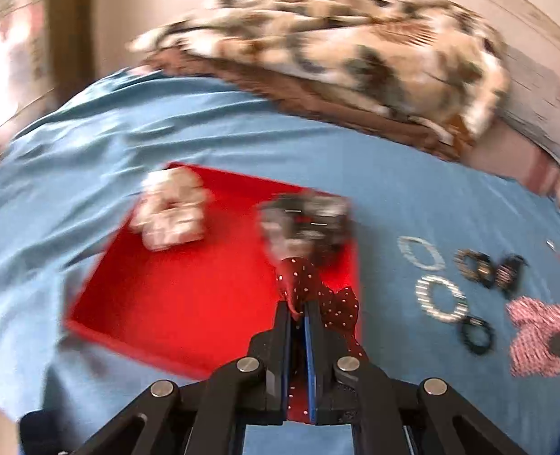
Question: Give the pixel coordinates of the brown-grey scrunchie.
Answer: (305, 223)

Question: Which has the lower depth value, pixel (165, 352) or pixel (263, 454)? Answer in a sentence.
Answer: Comparing pixel (165, 352) with pixel (263, 454), the nearer to the camera is pixel (263, 454).

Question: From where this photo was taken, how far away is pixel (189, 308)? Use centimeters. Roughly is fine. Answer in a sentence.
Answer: Pixel (189, 308) has a depth from the camera of 23 cm.

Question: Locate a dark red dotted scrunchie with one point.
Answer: (337, 304)

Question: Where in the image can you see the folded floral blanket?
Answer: (346, 51)

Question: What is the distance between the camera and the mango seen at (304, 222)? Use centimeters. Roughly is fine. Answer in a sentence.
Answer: I don't see a mango.

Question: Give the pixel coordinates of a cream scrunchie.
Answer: (171, 214)

